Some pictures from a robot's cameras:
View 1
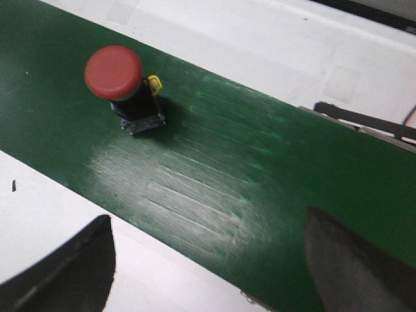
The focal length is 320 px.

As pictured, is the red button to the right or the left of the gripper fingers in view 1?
Left.
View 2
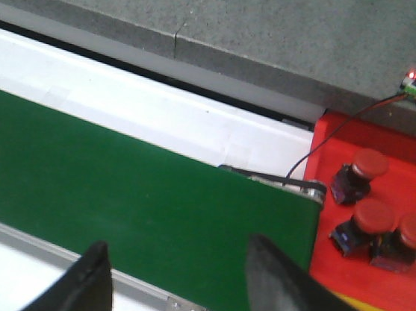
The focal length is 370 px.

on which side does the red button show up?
Right.
